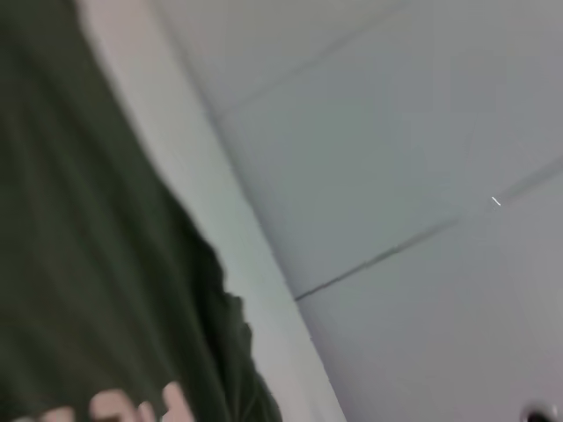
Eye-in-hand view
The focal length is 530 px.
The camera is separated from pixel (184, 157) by 69 cm.
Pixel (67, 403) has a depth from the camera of 23 cm.
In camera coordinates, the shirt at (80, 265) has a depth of 31 cm.
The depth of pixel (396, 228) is 87 cm.
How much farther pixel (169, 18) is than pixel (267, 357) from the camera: 48 cm.
